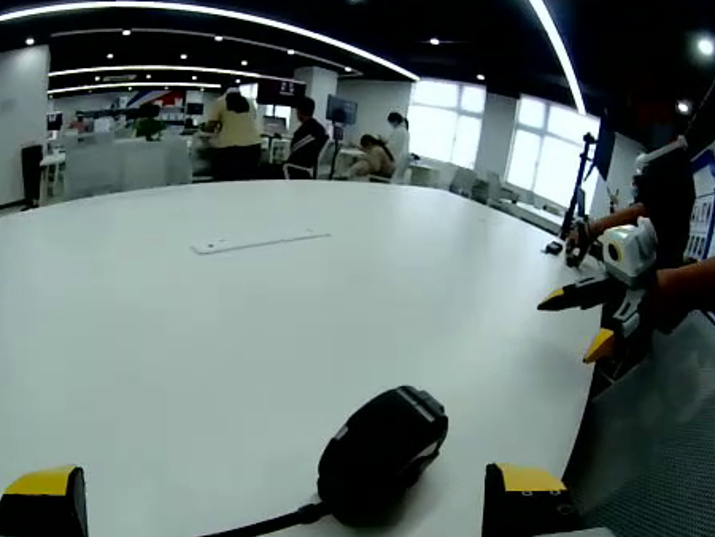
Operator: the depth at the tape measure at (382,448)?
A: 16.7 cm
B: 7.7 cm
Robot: A
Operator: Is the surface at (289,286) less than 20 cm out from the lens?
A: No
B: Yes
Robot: A
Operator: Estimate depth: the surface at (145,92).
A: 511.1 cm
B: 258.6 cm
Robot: A
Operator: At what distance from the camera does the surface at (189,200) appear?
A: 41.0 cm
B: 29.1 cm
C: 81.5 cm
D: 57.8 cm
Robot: C
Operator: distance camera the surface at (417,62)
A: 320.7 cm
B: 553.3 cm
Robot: B
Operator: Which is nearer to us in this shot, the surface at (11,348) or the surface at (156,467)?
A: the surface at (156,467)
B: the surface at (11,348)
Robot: A
